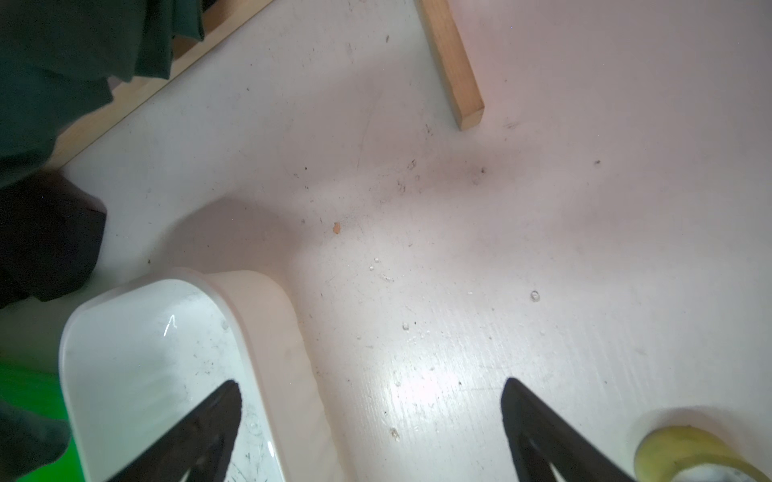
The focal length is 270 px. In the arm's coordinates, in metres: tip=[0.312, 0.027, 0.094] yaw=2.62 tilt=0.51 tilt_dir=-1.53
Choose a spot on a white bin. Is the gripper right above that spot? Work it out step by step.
White bin: at (183, 330)
Where the gripper would land: (412, 319)
Gap right in the picture ≈ -0.196 m
Gap up in the picture ≈ -0.027 m
Picture right, in the arm's axes = (cos(yaw), sin(yaw)) = (cos(2.62), sin(2.62)) = (-0.867, 0.498)
Picture up, in the arm's axes = (-sin(yaw), cos(yaw)) = (-0.498, -0.867)
Move = gap right × picture right + gap up × picture up = -0.196 × (-0.867, 0.498) + (-0.027) × (-0.498, -0.867) = (0.183, -0.074) m
New position = tip + move = (0.312, 0.027) + (0.183, -0.074) = (0.495, -0.047) m
Distance to move = √(0.183² + (-0.074)²) = 0.197 m
Lined up (within 0.02 m)? 0.197 ≥ 0.02, so no
